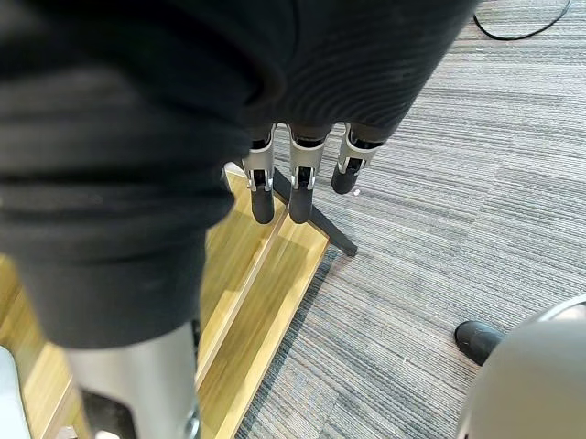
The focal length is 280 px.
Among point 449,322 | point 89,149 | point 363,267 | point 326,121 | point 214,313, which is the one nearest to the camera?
point 89,149

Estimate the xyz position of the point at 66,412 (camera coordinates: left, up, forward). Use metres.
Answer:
(0.218, -0.183, 0.271)

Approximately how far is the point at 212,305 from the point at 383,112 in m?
0.385

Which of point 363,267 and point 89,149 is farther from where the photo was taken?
point 363,267

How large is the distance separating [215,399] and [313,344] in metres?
0.223

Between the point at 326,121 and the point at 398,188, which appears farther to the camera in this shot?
the point at 398,188

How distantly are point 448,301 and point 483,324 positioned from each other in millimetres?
60

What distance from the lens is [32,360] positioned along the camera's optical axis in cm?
32.0

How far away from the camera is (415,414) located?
46.5 cm

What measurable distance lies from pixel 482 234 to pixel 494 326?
0.158 meters

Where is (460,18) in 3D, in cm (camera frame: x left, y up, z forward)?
(-3.4, 4.1, 5.3)

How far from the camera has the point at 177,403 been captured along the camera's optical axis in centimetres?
5.7

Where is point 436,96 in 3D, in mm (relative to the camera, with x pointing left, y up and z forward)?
(-340, 299, 622)

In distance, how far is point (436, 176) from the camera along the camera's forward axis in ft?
1.861

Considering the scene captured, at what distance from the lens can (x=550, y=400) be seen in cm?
11.3

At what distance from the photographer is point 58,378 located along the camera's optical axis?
28.1 centimetres

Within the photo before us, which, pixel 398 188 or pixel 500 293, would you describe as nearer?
pixel 500 293

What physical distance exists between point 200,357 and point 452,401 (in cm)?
40.8

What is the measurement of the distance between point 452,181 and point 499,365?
0.494m

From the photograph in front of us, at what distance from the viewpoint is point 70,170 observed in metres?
0.040

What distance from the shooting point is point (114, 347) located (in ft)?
0.157

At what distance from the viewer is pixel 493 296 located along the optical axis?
0.460 meters

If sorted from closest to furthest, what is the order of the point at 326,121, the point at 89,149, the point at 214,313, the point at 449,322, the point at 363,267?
the point at 89,149
the point at 326,121
the point at 214,313
the point at 449,322
the point at 363,267
